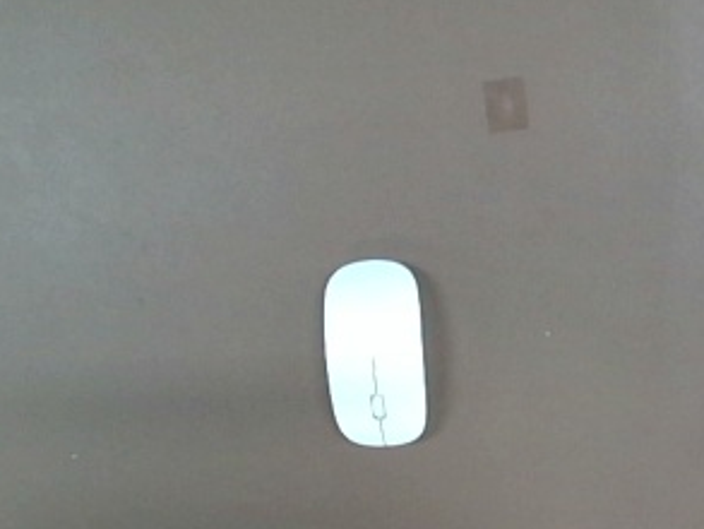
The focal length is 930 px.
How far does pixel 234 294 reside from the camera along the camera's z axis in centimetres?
59.1

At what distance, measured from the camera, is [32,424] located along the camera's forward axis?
0.62 m

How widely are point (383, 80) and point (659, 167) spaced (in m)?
0.17

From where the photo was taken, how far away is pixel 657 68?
528mm

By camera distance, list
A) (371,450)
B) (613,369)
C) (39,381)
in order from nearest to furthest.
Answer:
(613,369) → (371,450) → (39,381)

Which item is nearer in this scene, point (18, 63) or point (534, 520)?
point (534, 520)

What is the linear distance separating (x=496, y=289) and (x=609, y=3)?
177 mm

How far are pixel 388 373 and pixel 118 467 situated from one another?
0.608 ft

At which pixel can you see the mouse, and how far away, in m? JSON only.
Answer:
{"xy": [376, 349], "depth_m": 0.562}

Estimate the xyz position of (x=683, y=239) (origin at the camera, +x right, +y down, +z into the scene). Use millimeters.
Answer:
(194, -16, 529)

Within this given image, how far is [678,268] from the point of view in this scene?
0.53m

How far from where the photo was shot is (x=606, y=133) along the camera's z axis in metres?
0.54

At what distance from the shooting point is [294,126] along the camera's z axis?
1.893ft

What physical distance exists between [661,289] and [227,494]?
298 millimetres

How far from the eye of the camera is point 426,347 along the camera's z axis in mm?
565

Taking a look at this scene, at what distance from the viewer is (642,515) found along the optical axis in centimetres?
54.0

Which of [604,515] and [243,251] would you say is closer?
[604,515]

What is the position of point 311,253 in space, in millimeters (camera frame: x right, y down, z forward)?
(-23, -6, 579)
